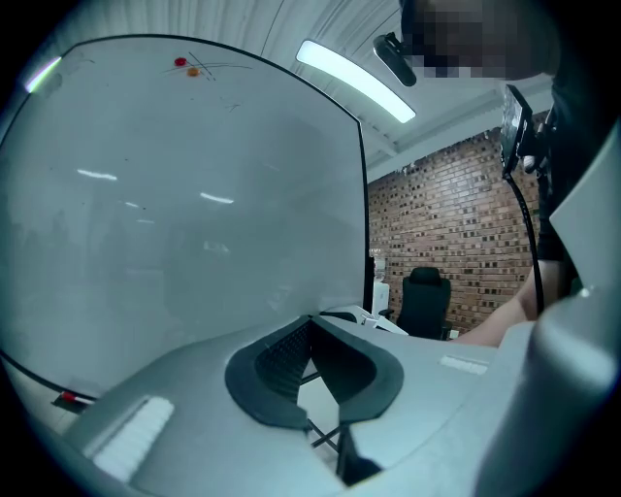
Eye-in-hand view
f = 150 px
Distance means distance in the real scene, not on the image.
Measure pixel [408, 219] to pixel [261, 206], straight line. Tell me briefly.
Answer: Pixel [408, 219] and pixel [261, 206] are 6.5 ft apart.
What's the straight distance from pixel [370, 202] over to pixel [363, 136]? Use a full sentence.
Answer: Measured point to point, pixel [370, 202] and pixel [363, 136] are 3.4 ft apart.
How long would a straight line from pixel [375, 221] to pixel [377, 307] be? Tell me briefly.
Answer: The straight-line distance between pixel [375, 221] and pixel [377, 307] is 4.2 ft.
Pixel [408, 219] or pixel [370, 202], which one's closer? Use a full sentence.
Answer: The nearer to the camera, of pixel [370, 202] and pixel [408, 219], is pixel [408, 219].
